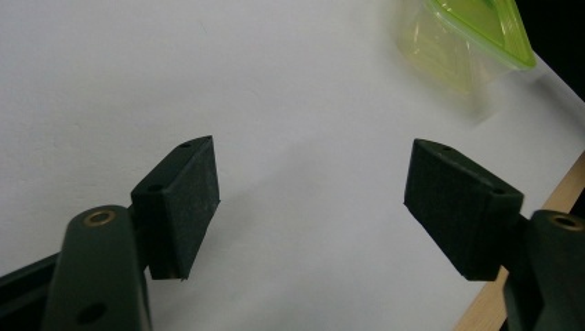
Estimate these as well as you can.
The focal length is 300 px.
Is pixel [54, 156] nearer to the point the photo was taken from than pixel [371, 111]? True or false? true
whats closer to the camera pixel [84, 57] or pixel [13, 179] pixel [13, 179]
At what distance from the camera does pixel [250, 192] appear in mm? 141mm
Would you say pixel [327, 178] or pixel [427, 122] is farther from the camera? pixel [427, 122]
